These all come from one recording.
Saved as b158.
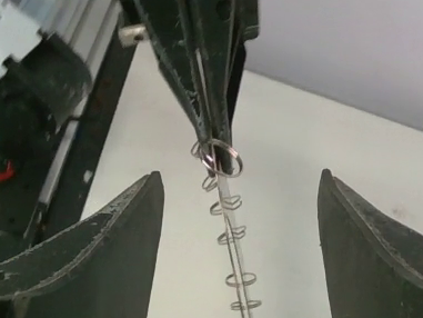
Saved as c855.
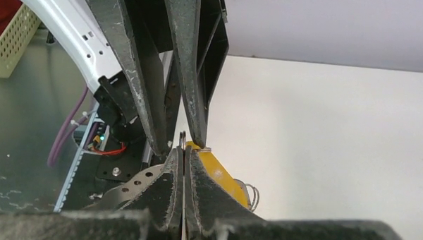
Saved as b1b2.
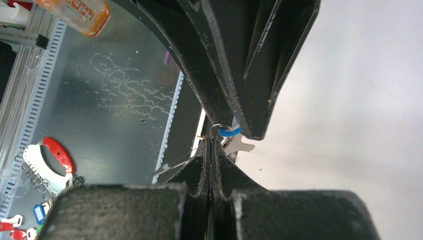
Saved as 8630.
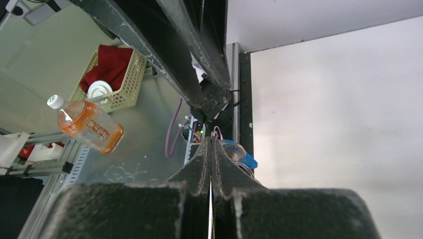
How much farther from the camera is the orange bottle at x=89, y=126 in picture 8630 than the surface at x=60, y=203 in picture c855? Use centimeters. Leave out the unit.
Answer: 7.5
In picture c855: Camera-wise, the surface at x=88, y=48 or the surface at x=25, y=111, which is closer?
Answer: surface at x=88, y=48
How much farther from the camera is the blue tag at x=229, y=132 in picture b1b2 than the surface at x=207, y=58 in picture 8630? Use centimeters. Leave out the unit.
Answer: 3.5
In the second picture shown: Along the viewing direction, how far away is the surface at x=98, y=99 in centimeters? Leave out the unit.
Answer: 44.3
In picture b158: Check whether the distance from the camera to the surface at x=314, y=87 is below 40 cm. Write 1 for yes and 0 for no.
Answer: 0
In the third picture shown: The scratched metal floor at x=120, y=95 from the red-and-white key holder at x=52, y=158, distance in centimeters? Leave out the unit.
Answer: 22.2
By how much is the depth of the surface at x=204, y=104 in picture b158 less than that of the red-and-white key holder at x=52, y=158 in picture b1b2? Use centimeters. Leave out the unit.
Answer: 28.1
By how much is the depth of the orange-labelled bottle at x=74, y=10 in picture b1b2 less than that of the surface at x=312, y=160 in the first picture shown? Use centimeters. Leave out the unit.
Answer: 23.9
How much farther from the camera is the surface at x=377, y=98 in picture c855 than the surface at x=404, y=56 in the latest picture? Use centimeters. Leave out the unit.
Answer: 17.7
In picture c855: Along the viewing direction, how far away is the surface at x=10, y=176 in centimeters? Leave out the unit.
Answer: 47.6
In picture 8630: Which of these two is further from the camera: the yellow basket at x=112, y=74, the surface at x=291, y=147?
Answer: yellow basket at x=112, y=74
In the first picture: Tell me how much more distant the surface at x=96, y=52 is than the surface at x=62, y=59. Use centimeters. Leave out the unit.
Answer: 21.1
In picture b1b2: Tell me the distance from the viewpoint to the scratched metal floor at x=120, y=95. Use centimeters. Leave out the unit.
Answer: 50.1
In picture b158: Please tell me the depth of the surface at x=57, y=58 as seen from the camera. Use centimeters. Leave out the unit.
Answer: 44.2
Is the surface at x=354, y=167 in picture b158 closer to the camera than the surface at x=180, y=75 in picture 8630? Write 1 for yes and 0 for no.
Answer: 0
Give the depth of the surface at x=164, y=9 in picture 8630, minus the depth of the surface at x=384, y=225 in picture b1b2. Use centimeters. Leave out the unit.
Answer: -27.2
